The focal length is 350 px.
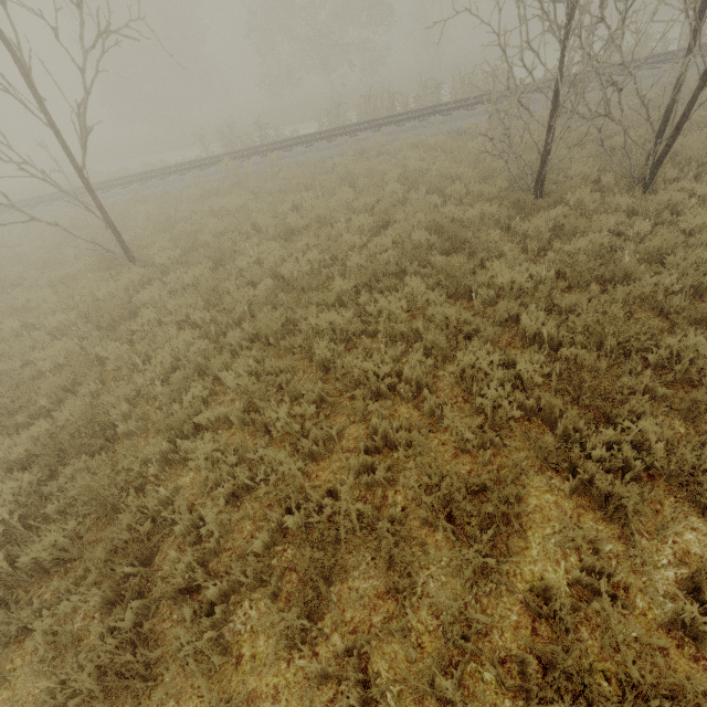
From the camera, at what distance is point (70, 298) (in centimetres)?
808

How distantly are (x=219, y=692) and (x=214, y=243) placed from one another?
9.36 m

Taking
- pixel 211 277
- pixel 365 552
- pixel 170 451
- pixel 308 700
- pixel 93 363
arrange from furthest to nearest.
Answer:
pixel 211 277 > pixel 93 363 > pixel 170 451 > pixel 365 552 > pixel 308 700

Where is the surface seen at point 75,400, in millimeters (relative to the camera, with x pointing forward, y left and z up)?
(5406, 4249, -718)

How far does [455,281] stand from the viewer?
19.1ft

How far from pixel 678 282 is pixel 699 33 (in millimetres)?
3615

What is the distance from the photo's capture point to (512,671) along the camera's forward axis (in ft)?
8.25

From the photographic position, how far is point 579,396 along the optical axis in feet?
12.8

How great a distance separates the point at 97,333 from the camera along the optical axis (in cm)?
691

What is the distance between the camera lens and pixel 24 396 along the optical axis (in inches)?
221

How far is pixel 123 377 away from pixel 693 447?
305 inches

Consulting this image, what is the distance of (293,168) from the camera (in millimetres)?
14328

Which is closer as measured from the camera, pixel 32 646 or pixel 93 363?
pixel 32 646

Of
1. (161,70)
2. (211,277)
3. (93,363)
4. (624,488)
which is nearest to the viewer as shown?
(624,488)

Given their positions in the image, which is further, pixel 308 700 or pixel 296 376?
pixel 296 376

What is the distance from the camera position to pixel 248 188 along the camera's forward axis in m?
12.4

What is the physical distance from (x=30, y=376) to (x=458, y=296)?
24.7ft

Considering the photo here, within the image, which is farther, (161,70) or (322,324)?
(161,70)

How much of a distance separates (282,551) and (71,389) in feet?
16.0

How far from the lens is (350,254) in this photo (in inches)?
275

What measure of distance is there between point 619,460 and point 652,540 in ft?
2.13
